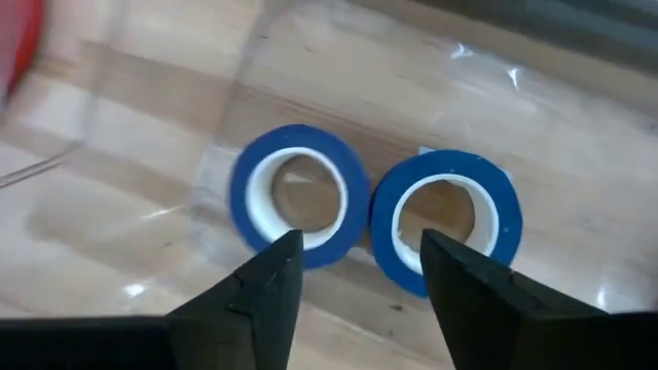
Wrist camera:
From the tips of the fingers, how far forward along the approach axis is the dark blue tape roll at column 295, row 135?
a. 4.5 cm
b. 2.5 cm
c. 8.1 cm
a

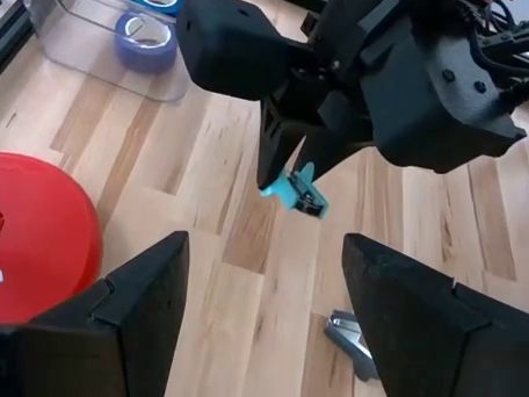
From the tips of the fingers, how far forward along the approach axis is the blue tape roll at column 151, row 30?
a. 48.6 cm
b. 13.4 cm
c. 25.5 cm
c

